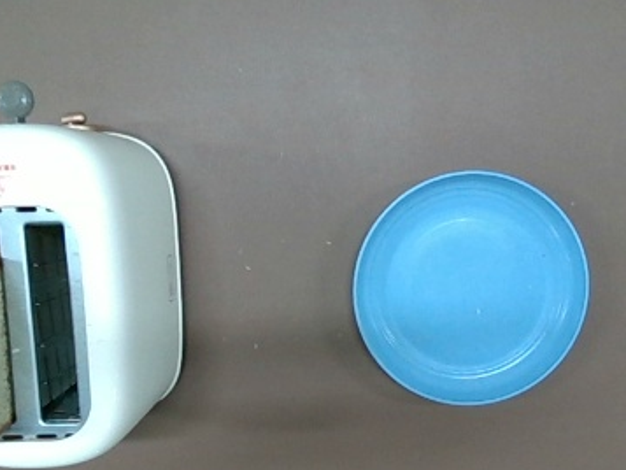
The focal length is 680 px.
width of the blue plate in scene (inches) = 7.8
which nearer the blue plate or the toaster = toaster
